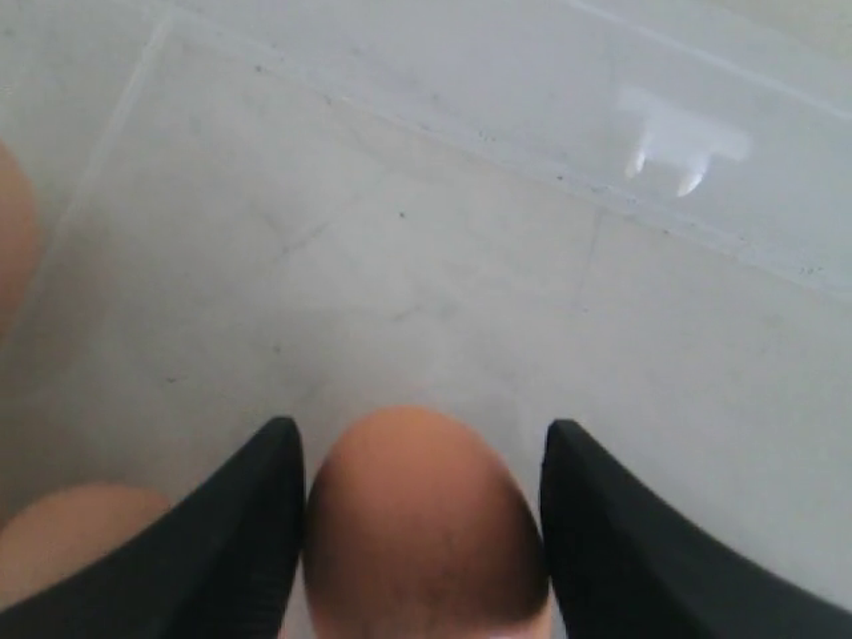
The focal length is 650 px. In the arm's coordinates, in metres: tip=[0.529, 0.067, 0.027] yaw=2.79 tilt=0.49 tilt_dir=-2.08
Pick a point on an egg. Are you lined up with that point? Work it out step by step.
Egg: at (422, 526)
Going straight down, the gripper lands at: (420, 467)
Gap right in the picture ≈ -0.002 m
Gap up in the picture ≈ -0.007 m
Picture right, in the arm's axes = (cos(yaw), sin(yaw)) = (cos(2.79), sin(2.79)) = (-0.939, 0.344)
Picture up, in the arm's axes = (-sin(yaw), cos(yaw)) = (-0.344, -0.939)
Move = gap right × picture right + gap up × picture up = -0.002 × (-0.939, 0.344) + (-0.007) × (-0.344, -0.939) = (0.004, 0.006) m
Goal = tip + move = (0.529, 0.067) + (0.004, 0.006) = (0.533, 0.073) m
Length of the move = √(0.004² + 0.006²) = 0.007 m
Lined up (within 0.02 m)? 0.007 < 0.02, so yes
